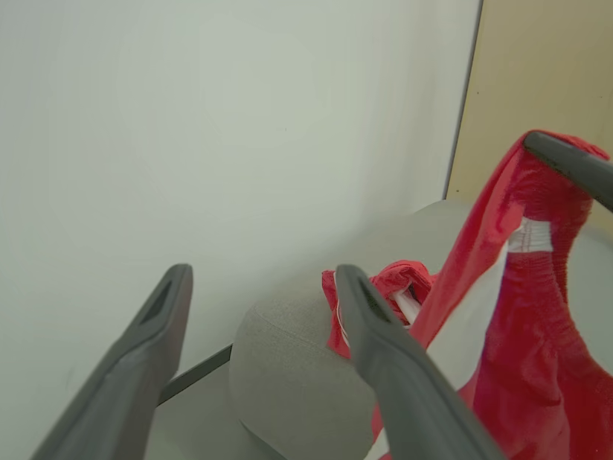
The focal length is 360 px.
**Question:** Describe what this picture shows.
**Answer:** A gripper's fingers are in front of a rounded grey padded surface beside a pale wall, with a piece of fabric partly held up by a dark bar at the right.

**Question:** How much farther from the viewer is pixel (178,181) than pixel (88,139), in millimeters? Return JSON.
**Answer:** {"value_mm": 164}

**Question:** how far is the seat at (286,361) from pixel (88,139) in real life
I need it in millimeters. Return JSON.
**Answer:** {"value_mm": 515}

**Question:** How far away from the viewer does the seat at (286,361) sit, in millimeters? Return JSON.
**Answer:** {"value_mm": 581}

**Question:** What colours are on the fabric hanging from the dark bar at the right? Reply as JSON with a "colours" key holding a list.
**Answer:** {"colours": ["red", "white"]}

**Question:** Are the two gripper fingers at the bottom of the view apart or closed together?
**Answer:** The two fingers are apart.

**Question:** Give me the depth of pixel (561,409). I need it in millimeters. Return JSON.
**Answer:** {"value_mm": 262}

